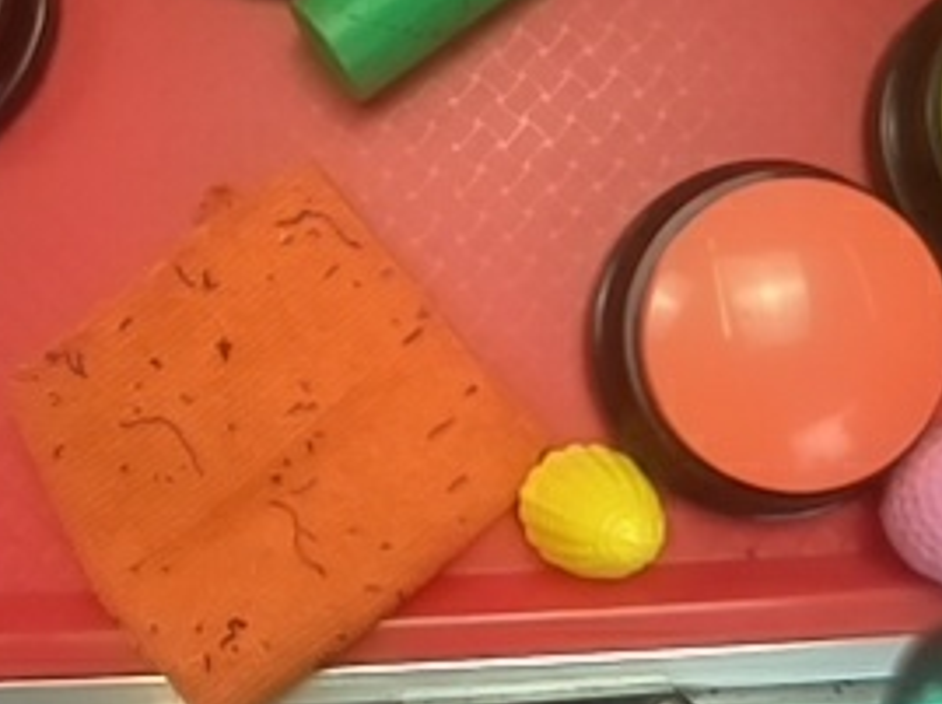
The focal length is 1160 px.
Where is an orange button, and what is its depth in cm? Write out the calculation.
Position in the image: (800, 309)
Edges: (794, 176), (794, 492)
Size in pixels = 492 − 176 = 316 px
Real size ≈ 7.0 cm
Depth = focal length × real size ÷ size in pixels = 1160 × 7.0 ÷ 316 = 25.7 cm
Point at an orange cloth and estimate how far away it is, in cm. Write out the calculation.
Position in the image: (271, 446)
Edges: (94, 584), (427, 305)
Size in pixels = √((427 − 94)² + (584 − 305)²) = 434 px
Real size ≈ 10.0 cm
Depth = focal length × real size ÷ size in pixels = 1160 × 10.0 ÷ 434 = 26.7 cm
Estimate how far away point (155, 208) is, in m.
0.28
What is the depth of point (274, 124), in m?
0.29
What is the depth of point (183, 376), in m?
0.26
